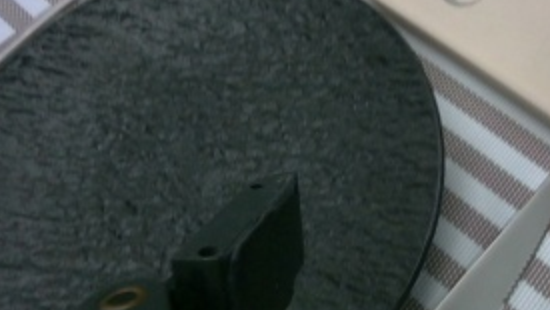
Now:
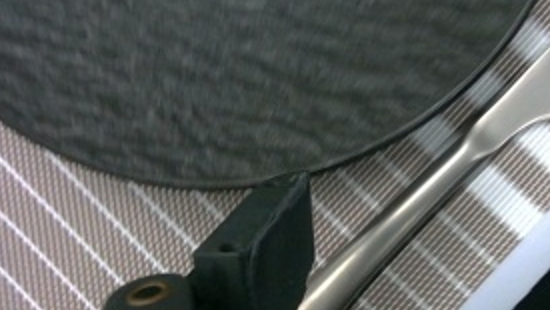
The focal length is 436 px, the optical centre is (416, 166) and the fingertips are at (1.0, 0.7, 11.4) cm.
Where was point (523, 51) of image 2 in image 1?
[422, 302]
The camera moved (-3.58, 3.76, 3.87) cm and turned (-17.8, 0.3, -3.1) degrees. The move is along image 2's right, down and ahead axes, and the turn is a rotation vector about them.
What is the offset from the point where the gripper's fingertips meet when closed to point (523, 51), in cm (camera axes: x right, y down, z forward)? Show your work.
In image 1: (422, 302)
Lens distortion: small
Corrected for the turn = (422, 302) rotated by (17.8, -0.3, 3.1) degrees = (416, 162)
Parallax in y = 162 - 51 = 111 px
Pixels from centre = 162 - 166 = -4 px
Depth = (focal length · move down - pixels from centre · move ahead) / parallax = (436 · 3.76 - (-4) · 3.87) / 111 = (1639.36 - (-15.48)) / 111 = 1654.84 / 111 = 14.9 cm
Right of the camera = (x - centre x) · depth / focal length = (523 - 416) · 14.9 / 436 = 3.7 cm
Down from the camera = (y - centre y) · depth / focal length = (51 - 166) · 14.9 / 436 = -3.9 cm
From the fingertips = (right, down, depth) - fingertips = (3.7, -3.9, 14.9) - (1.0, 0.7, 11.4) = (2.7, -4.6, 3.5) cm
If I closed now, would that point be between the fingertips? no
